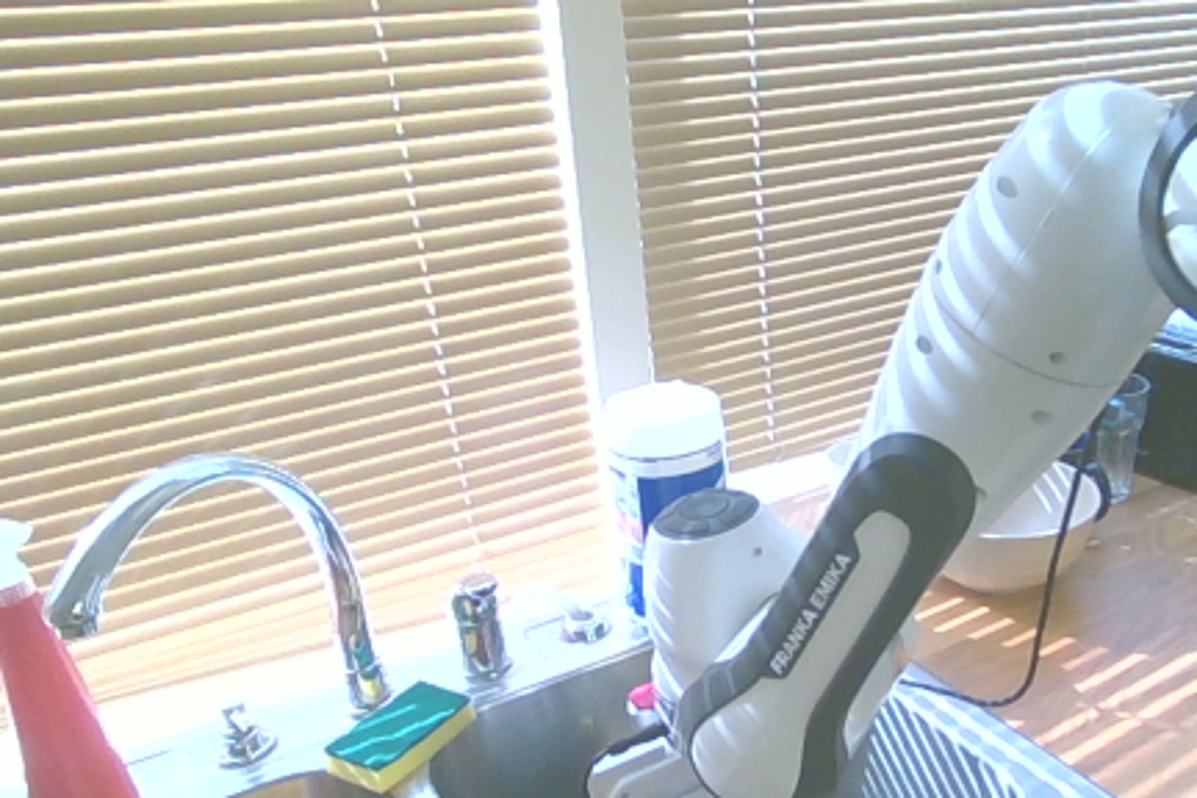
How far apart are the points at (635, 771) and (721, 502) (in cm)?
19.7
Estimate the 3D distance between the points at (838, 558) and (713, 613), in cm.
16.8
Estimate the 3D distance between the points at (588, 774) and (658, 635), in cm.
11.2
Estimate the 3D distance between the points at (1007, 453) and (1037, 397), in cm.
3.0
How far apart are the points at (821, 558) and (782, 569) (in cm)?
13.5
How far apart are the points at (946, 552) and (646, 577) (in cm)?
23.9
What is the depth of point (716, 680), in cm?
60.2
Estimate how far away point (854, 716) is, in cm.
61.6
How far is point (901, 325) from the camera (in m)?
0.542
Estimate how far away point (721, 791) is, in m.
0.610
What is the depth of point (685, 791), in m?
0.771
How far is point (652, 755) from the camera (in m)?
0.757
